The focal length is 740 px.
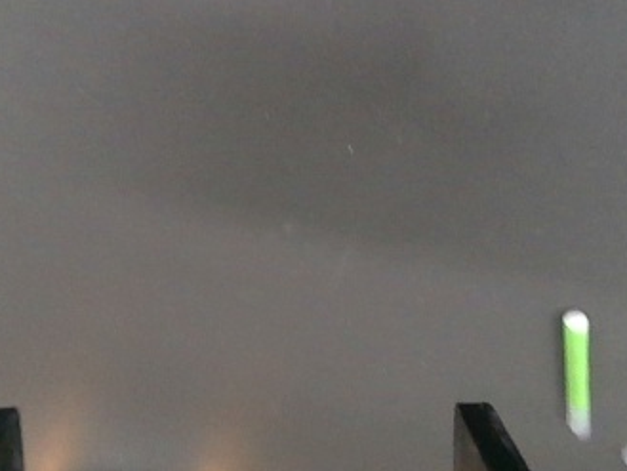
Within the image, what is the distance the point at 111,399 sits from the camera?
583 millimetres

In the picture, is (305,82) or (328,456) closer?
(305,82)

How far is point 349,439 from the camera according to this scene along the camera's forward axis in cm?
61.9

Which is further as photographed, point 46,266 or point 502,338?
point 502,338

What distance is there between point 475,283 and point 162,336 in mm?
222

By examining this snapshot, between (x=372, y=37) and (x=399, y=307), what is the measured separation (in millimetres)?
206

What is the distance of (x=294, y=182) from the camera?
44.2 centimetres

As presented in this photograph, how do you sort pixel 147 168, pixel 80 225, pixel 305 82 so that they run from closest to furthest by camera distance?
pixel 305 82
pixel 147 168
pixel 80 225

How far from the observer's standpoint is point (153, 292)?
1.657 feet

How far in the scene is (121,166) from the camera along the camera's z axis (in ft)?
1.424

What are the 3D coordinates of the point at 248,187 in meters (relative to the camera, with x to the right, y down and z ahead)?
(-0.039, -0.029, 0.445)

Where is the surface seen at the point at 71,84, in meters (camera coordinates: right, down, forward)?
(-0.133, -0.083, 0.397)

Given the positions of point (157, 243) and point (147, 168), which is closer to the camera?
point (147, 168)

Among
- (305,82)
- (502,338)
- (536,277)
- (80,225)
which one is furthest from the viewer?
(502,338)

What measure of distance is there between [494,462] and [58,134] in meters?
0.354

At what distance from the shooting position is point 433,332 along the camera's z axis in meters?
0.531

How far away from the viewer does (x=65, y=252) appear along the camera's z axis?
48.0cm

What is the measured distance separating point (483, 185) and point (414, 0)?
0.129m

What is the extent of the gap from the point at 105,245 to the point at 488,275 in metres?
0.251

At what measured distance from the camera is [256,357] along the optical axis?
54.9cm

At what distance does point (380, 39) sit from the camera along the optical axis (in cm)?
38.0

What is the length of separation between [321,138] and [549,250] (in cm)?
17.1

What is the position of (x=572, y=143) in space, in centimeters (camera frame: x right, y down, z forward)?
(14.8, -5.3, 42.5)
